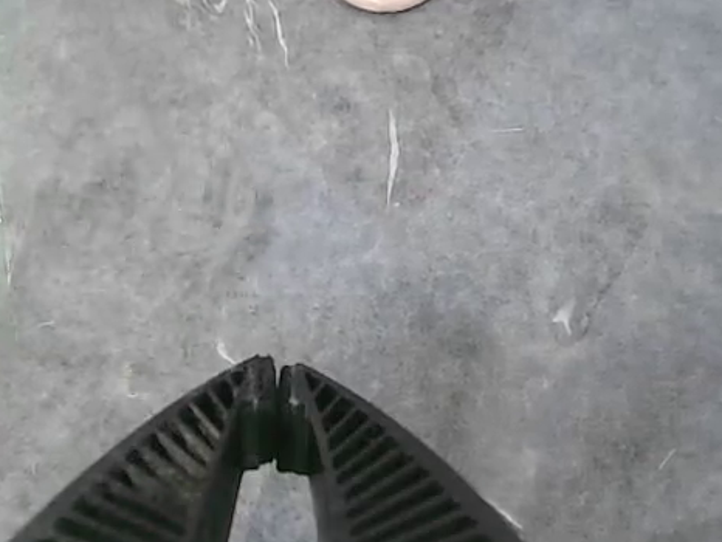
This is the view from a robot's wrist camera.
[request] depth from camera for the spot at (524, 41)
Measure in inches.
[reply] 7.8
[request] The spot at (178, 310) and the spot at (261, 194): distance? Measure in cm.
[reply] 3.8
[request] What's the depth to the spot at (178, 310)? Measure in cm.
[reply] 17.8
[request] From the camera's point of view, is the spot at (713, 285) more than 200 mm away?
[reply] No.
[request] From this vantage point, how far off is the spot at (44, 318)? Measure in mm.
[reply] 180
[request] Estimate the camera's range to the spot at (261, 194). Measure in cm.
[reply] 18.8
